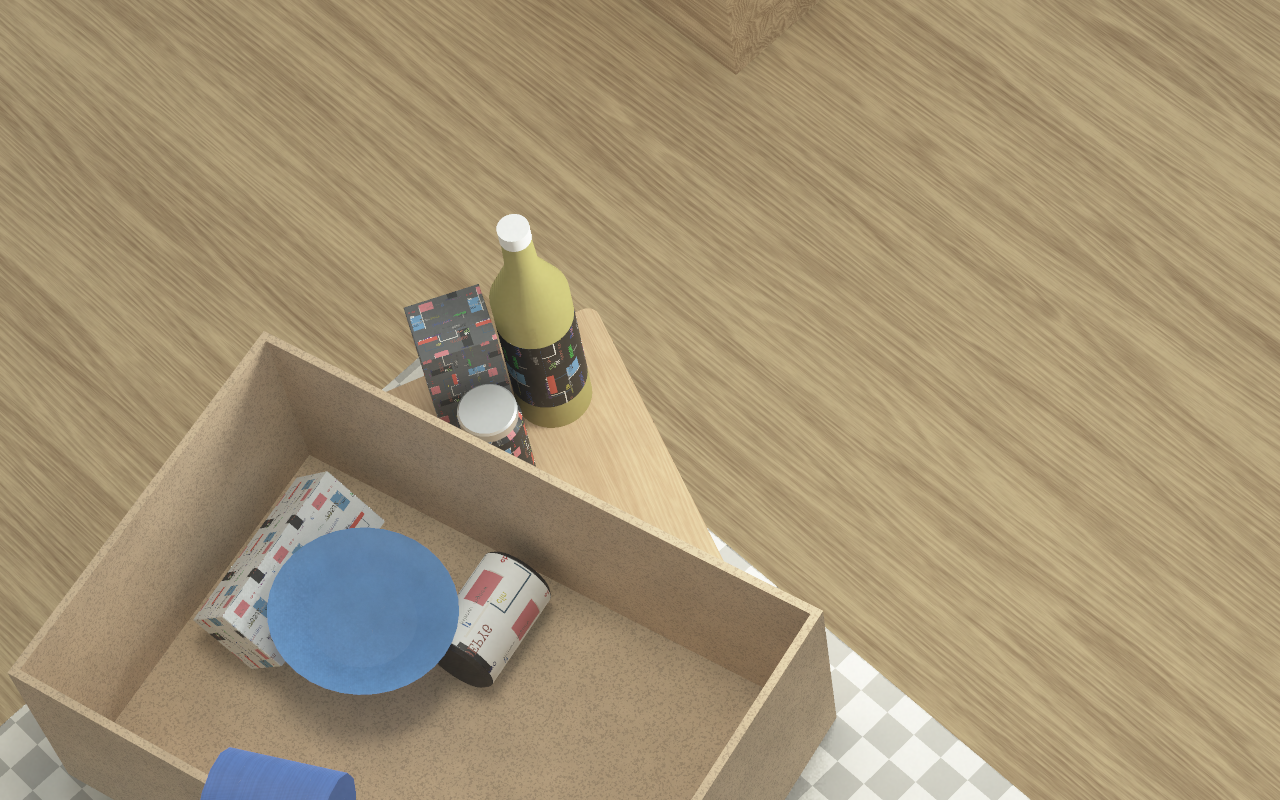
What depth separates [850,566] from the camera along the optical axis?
159.86 inches

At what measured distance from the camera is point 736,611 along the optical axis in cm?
306.2

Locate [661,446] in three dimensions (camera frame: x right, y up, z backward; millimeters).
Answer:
(21, -45, -3323)

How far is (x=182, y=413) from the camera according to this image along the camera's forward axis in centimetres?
426.3

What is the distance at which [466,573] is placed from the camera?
128.82 inches

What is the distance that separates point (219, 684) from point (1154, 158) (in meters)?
1.597

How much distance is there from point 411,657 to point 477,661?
61 millimetres

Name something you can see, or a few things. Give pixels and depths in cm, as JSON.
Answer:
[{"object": "box", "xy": [456, 347], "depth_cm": 318.7}, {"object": "can", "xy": [494, 617], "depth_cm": 316.6}]

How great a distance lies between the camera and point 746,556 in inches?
160.68

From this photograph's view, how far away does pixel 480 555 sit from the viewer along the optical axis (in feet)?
10.762

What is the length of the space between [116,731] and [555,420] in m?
0.579

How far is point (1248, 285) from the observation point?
419.8 centimetres

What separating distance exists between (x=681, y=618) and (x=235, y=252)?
1399mm

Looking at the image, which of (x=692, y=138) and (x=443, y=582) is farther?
(x=692, y=138)

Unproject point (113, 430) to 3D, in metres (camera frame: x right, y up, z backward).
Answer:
(-0.655, -0.038, -4.261)

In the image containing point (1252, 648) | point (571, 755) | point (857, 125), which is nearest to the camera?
point (571, 755)

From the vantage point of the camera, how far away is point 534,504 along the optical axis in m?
3.126

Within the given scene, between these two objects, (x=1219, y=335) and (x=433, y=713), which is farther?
(x=1219, y=335)
